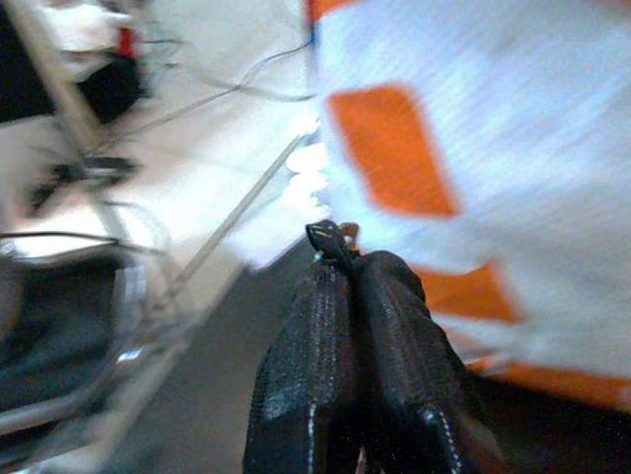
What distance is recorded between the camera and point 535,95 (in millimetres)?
100

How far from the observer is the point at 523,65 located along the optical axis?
0.097m

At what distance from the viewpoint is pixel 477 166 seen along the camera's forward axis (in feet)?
0.391

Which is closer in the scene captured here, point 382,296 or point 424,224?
point 382,296

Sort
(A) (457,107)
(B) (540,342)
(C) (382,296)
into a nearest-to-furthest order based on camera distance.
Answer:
(C) (382,296)
(A) (457,107)
(B) (540,342)

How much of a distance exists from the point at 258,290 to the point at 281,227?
5.8cm

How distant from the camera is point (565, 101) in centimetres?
9.7

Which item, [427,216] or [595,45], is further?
[427,216]

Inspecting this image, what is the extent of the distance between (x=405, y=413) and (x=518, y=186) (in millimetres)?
86

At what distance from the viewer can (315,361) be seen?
0.061m

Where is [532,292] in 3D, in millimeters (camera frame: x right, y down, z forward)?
(76, 21, 141)

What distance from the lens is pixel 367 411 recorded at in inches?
2.49

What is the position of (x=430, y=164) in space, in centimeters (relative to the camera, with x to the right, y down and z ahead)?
(3.7, -2.2, 13.1)

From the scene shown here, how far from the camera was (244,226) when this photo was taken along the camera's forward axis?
320 millimetres

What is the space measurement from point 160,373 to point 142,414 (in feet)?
0.079

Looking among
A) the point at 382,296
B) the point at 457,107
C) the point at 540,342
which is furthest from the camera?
the point at 540,342

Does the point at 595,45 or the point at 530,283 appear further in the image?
the point at 530,283

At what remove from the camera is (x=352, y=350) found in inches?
2.60

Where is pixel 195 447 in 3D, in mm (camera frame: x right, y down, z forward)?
(-65, 116, 216)

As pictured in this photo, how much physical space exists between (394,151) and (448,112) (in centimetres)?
2.6

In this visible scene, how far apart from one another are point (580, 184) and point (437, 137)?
0.133 feet

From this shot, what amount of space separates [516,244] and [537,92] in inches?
1.98

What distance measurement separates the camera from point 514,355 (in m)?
0.170
